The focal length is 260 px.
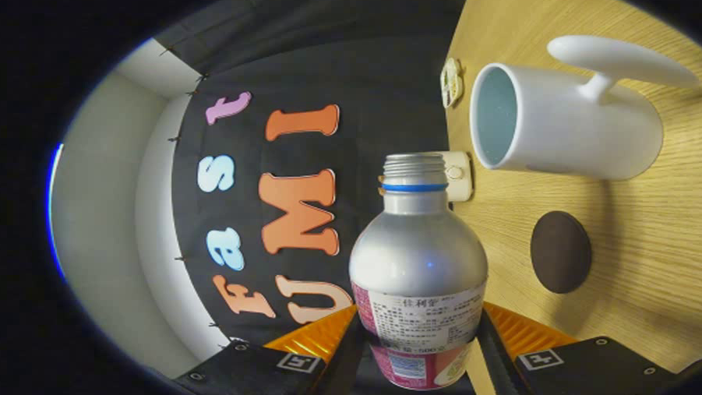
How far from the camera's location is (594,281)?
0.102 m

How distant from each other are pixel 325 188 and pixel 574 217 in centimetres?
67.7

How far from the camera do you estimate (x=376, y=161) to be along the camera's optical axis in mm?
726

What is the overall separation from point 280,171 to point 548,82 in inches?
30.75

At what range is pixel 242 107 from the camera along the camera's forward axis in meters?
0.804

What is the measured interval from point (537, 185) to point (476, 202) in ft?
0.696

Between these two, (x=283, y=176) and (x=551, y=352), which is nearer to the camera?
(x=551, y=352)

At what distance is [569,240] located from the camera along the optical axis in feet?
0.453

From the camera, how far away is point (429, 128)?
68.3cm

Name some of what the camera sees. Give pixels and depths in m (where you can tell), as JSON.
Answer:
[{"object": "table", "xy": [686, 238]}, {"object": "bottle", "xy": [418, 268], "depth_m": 0.089}]

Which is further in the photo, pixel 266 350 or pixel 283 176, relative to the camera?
pixel 283 176

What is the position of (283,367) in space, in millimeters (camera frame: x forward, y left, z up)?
(68, 29, -66)

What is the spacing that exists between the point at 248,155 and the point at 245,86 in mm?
298

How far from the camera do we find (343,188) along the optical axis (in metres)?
0.753

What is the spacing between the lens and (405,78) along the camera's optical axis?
678 millimetres

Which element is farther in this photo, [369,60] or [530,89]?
[369,60]

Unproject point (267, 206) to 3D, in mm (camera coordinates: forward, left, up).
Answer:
(811, 276, -27)

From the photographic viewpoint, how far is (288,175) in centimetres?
78.4
